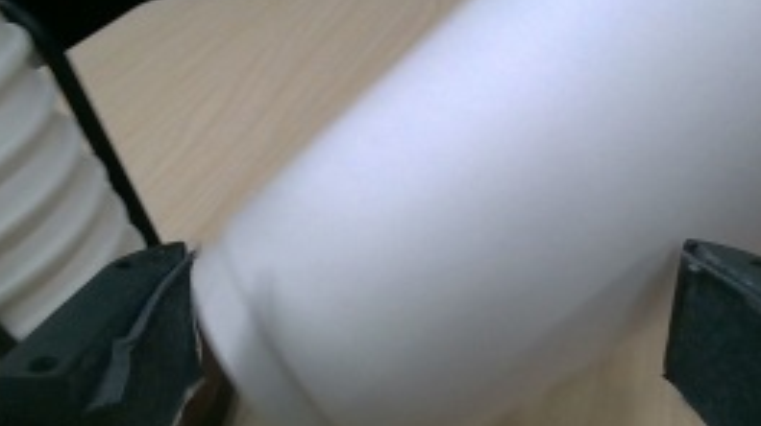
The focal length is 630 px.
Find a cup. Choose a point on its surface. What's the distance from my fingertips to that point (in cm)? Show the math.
Where the fingertips would meet: at (422, 277), depth ≈ 11.4 cm
Cup: at (537, 179), depth ≈ 11.1 cm
Forward = object depth - fingertip depth = 11.1 - 11.4 = -0.3 cm
Right of the fingertips ≈ 2.0 cm
Down from the fingertips ≈ -1.7 cm
Straight-line distance = sqrt(forward^2 + right^2 + down^2) = sqrt((-0.3)^2 + 2.0^2 + (-1.7)^2) = 2.6 cm
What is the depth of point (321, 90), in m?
0.378
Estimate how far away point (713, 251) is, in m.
0.088
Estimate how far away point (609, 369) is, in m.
0.186
